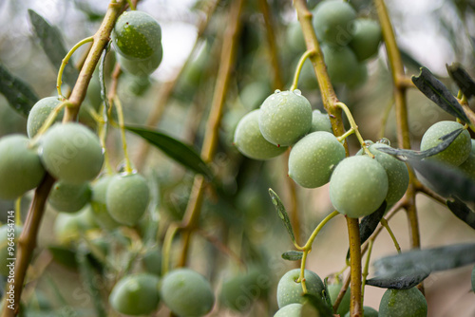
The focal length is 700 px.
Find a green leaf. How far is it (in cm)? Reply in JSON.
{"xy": [174, 149], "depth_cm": 32.3}
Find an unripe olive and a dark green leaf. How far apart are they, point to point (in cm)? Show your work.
Unripe olive: pixel (71, 153), depth ≈ 21.1 cm
Dark green leaf: pixel (425, 153), depth ≈ 22.9 cm
Difference across the image ≈ 11.2 cm
Depth difference = 22.9 − 21.1 = 1.8 cm
Total distance = √(difference across the image² + depth difference²) = √(11.2² + 1.8²) = 11.3 cm
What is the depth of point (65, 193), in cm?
27.5
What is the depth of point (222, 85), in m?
0.398
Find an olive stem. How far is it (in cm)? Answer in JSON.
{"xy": [309, 246], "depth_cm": 23.5}
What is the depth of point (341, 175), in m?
0.222
